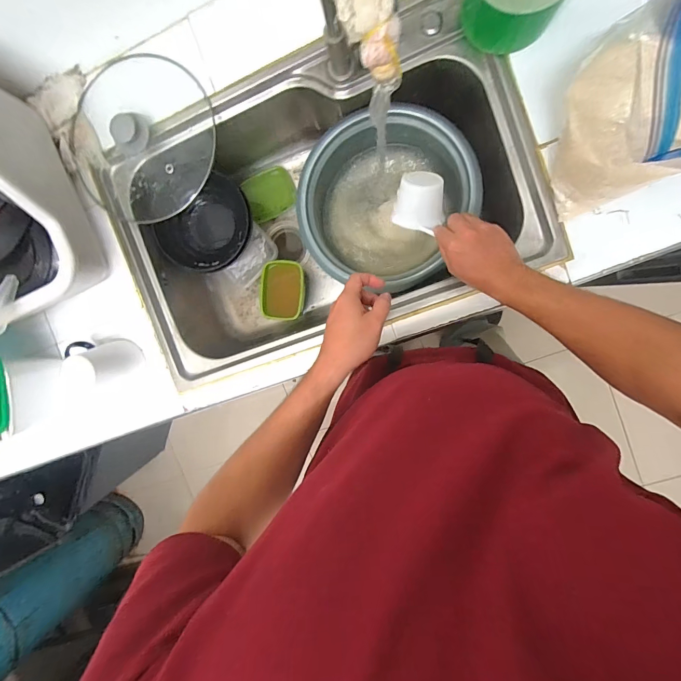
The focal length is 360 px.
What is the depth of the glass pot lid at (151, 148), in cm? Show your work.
Opposite edges: (142, 53), (142, 224)
Physical size ≈ 27.6 cm
Apparent size = 224 - 53 = 171 px
Distance = focal length × physical size / apparent size = 360 × 27.6 / 171 = 58.1 cm
